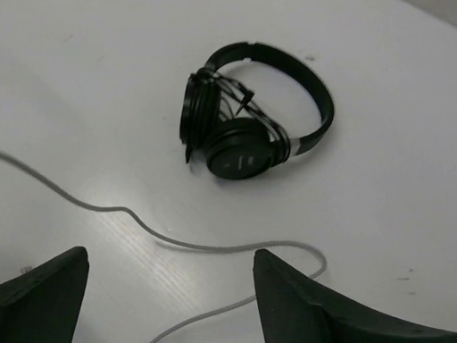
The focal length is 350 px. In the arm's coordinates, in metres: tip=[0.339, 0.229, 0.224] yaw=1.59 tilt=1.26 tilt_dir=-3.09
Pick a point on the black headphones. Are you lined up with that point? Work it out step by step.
Black headphones: pixel (241, 146)
Where the gripper would land if lowered straight down: (200, 311)
Offset right in the image ≈ 0.045 m
Offset up in the image ≈ 0.140 m
Image right, in the arm's axes = (cos(yaw), sin(yaw)) = (cos(1.59), sin(1.59)) = (-0.019, 1.000)
Image up, in the arm's axes = (-sin(yaw), cos(yaw)) = (-1.000, -0.019)
Move = offset right × image right + offset up × image up = 0.045 × (-0.019, 1.000) + 0.140 × (-1.000, -0.019) = (-0.141, 0.042) m
Goal = tip + move = (0.339, 0.229) + (-0.141, 0.042) = (0.198, 0.271) m
Length of the move = √((-0.141)² + 0.042²) = 0.147 m
Lined up (within 0.02 m)? 0.147 ≥ 0.02, so no
